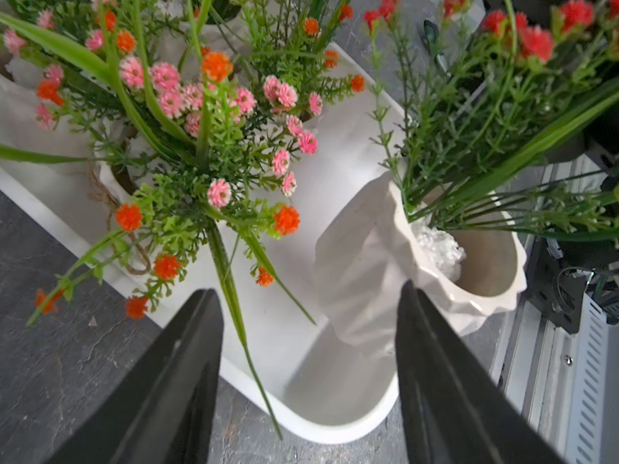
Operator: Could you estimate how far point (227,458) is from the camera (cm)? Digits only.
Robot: 23
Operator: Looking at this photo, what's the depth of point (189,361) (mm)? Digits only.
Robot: 74
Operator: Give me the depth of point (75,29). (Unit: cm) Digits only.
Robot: 14
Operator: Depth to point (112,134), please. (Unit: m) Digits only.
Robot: 0.18
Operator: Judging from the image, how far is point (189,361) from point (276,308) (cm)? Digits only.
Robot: 22
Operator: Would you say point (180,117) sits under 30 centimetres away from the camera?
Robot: yep
